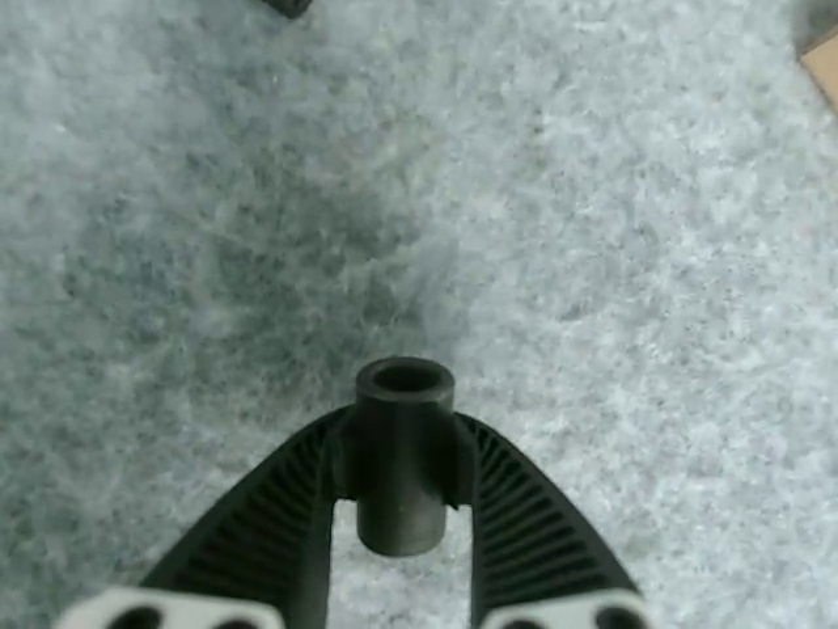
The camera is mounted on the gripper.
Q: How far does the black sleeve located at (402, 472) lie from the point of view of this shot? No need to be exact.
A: I'd estimate 0.11 meters.
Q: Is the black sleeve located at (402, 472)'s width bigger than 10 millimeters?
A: yes
